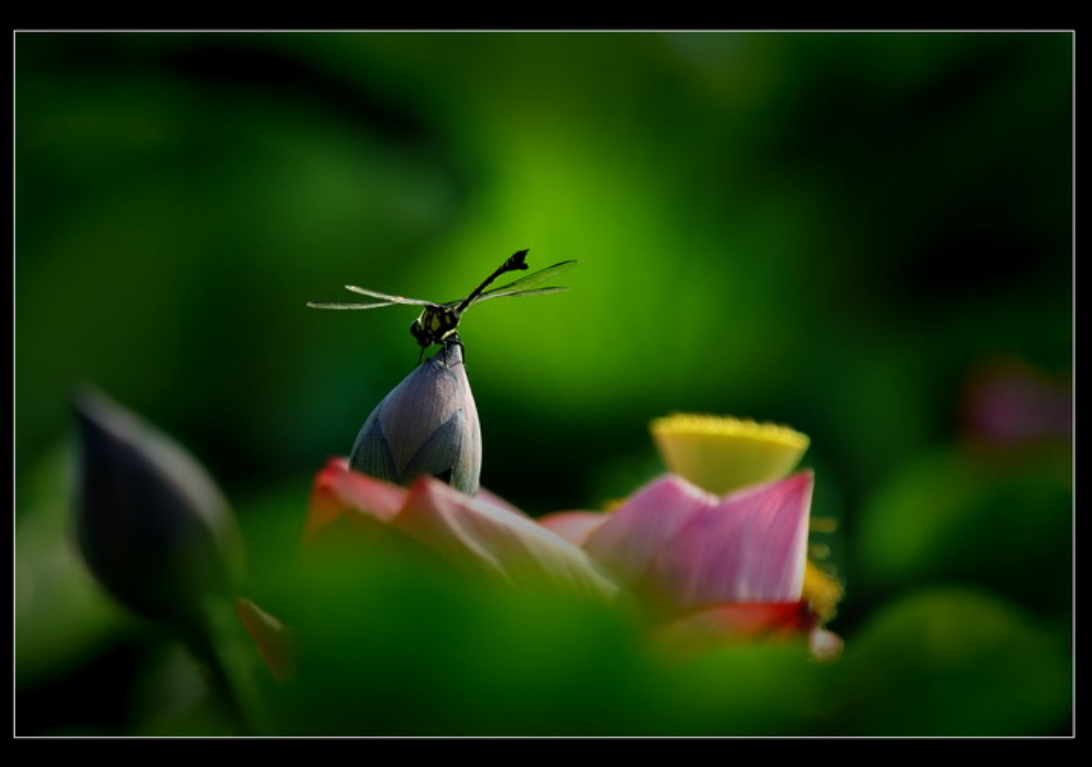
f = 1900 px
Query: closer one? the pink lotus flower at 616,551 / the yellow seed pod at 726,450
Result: pink lotus flower
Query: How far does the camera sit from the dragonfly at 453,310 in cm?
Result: 61.8
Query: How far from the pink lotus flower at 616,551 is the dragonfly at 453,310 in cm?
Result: 10.1
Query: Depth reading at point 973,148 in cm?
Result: 101.3
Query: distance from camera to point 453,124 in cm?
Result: 103.3
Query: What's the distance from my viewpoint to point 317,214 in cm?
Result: 100.9
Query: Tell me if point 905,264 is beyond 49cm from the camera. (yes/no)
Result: Yes
